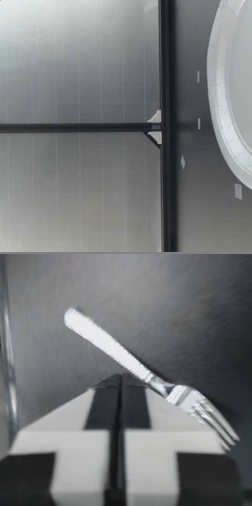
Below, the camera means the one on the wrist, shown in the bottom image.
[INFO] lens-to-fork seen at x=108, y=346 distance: 303 mm.
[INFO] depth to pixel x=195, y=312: 266 mm.
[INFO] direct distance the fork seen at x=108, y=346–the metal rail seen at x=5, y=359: 130 mm.
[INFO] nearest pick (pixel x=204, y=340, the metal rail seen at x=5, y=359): Pixel x=204, y=340.
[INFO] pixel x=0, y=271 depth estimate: 346 mm.
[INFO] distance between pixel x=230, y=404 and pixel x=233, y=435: 26 mm.
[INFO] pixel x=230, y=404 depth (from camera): 265 mm.
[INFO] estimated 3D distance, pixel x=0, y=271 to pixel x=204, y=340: 225 mm.
